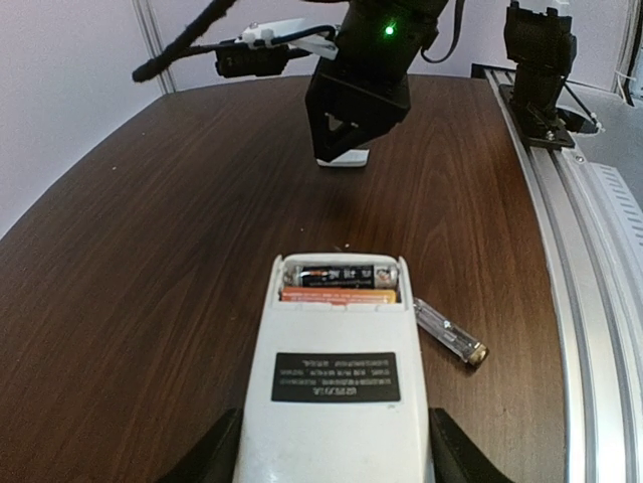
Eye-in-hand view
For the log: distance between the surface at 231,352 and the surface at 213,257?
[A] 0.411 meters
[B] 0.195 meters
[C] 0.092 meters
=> C
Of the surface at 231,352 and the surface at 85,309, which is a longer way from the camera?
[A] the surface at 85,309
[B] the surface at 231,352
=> A
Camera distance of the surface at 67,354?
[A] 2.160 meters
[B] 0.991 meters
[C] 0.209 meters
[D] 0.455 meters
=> C
